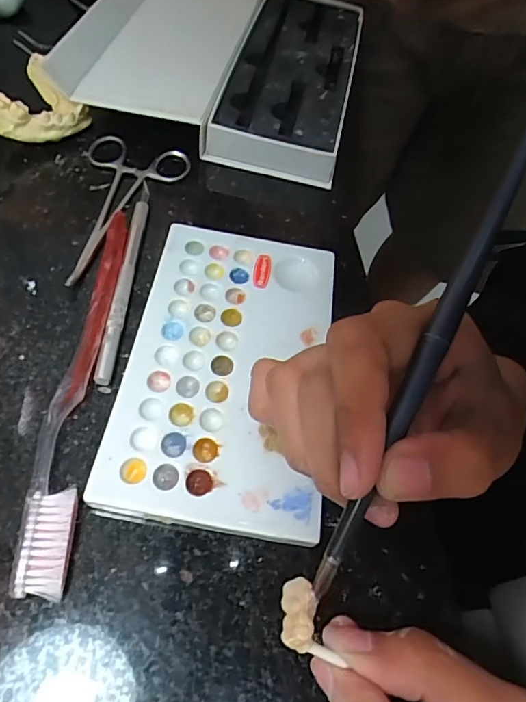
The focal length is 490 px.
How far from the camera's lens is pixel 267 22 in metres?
0.380

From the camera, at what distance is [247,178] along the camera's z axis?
0.315m

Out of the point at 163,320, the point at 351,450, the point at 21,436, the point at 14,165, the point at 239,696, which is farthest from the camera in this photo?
the point at 14,165

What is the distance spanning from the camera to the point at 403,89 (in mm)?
481

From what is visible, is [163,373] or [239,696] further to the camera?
[163,373]

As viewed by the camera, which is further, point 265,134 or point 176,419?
point 265,134

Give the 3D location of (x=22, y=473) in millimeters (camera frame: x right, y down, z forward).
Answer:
(-100, 50, 204)

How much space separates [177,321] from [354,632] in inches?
5.82

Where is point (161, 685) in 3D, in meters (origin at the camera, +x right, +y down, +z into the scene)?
(-0.036, 0.116, 0.176)

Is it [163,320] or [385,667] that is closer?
[385,667]

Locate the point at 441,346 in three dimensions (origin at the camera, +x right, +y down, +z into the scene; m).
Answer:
(0.053, -0.002, 0.148)

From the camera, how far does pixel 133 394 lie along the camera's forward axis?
8.56 inches

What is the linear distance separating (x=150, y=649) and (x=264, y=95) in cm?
32.1

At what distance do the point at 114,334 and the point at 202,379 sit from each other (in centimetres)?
5.0

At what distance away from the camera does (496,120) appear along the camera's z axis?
1.631ft

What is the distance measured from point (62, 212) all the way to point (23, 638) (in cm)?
21.1

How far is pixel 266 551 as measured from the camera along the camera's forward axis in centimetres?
20.2

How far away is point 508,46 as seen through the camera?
0.426 meters

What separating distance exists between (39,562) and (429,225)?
2.103 feet

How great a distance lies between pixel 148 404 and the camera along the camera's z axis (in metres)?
0.216

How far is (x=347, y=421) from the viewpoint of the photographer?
140mm

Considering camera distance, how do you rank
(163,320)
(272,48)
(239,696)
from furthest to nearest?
(272,48) → (163,320) → (239,696)

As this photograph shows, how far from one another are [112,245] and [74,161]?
0.087 metres
